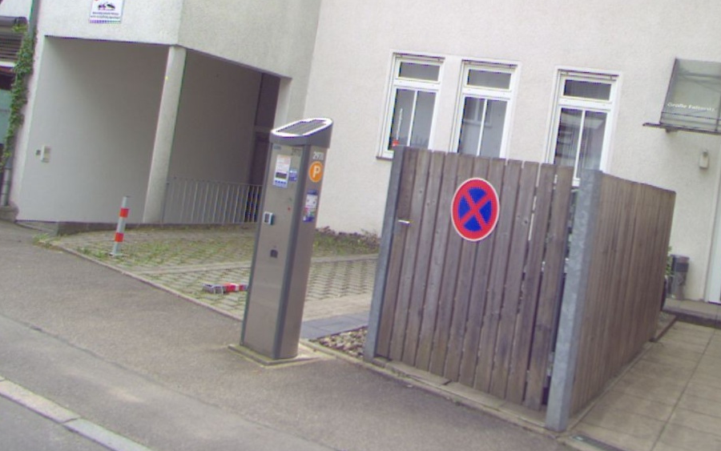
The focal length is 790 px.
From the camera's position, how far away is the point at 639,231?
614 cm

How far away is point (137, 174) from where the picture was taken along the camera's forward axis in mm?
15465

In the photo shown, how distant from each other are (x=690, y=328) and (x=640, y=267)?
140 inches

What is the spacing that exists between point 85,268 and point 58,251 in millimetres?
1182

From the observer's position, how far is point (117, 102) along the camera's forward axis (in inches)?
585

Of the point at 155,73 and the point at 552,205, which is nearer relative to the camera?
the point at 552,205

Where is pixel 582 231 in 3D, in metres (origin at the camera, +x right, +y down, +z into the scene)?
(1.37, 0.04, 4.74)

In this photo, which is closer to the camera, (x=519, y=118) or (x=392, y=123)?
(x=519, y=118)

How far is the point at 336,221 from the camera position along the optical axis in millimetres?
13748

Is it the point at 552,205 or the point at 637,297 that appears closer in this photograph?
the point at 552,205

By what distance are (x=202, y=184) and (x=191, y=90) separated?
74.2 inches

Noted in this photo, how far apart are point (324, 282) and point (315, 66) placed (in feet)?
18.3

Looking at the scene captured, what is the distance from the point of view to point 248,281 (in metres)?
9.01

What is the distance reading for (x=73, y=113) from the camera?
14.3 m

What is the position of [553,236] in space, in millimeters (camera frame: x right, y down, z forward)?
(1228, 69, 4928)

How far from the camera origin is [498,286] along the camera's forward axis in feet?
17.1

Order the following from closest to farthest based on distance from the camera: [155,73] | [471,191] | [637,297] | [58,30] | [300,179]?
1. [471,191]
2. [300,179]
3. [637,297]
4. [58,30]
5. [155,73]

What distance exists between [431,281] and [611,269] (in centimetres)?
127

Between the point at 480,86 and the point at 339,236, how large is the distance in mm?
3365

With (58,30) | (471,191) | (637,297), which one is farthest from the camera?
(58,30)

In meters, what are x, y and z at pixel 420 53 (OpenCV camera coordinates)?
(1.03, -2.77, 13.05)

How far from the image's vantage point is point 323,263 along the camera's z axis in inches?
420

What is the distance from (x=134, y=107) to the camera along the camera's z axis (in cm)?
1515
